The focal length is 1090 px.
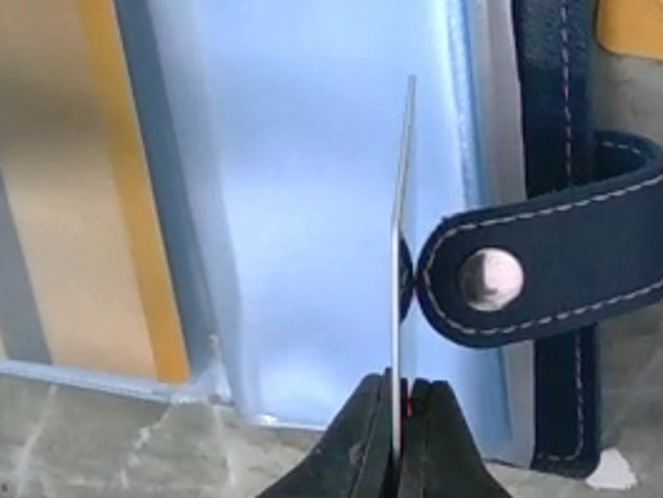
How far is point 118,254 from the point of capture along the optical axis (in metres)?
0.214

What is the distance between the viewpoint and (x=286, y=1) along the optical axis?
17.5 cm

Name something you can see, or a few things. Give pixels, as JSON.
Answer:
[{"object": "thin card", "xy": [396, 316]}]

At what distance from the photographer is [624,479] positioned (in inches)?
7.53

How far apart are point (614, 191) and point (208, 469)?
0.132m

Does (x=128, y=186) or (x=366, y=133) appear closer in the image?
(x=366, y=133)

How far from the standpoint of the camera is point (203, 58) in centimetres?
18.7

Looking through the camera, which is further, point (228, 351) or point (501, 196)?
point (228, 351)

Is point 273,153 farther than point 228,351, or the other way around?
point 228,351

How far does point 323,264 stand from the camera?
0.192 metres

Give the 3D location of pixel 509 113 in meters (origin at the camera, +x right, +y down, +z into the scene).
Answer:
(0.027, -0.021, 0.164)

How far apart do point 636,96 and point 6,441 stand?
0.183 metres

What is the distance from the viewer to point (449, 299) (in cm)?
14.4

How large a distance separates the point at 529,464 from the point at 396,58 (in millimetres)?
74

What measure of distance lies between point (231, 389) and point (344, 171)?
0.059 meters

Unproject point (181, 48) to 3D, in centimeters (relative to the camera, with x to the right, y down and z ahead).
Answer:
(-2.5, -3.4, 18.8)

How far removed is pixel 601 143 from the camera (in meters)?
0.166

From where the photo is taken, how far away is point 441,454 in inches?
4.34
